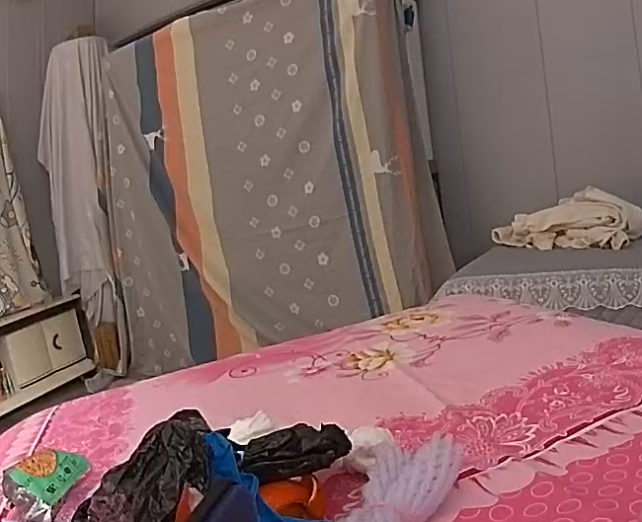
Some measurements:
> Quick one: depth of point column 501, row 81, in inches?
93.6
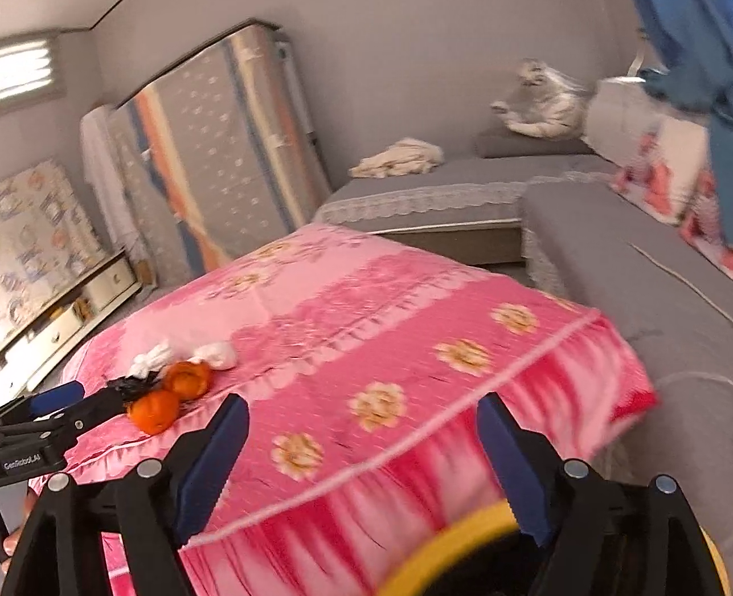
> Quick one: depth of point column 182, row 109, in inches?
73.6
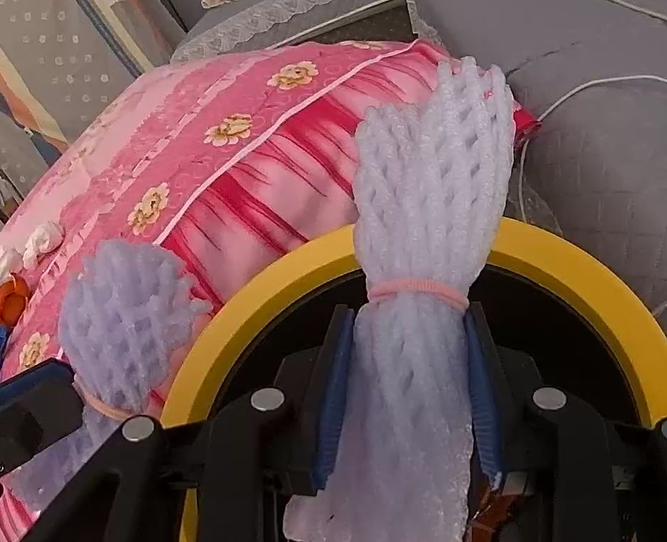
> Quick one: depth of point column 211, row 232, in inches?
11.3
